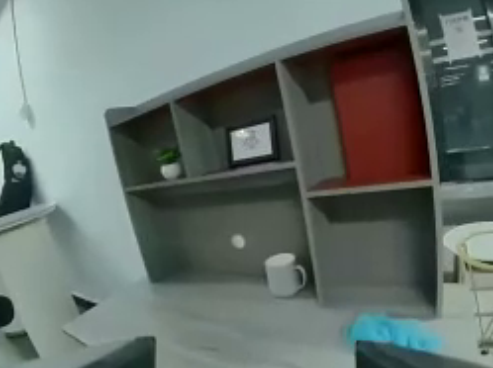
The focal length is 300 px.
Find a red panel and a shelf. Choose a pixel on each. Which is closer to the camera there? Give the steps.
Red panel: pixel (377, 115), depth: about 58.1 cm
Shelf: pixel (202, 212), depth: about 96.2 cm
Depths: 58.1 < 96.2
Closer: red panel
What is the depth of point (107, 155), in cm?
117.1
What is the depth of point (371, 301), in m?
0.644
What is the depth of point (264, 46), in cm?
70.3
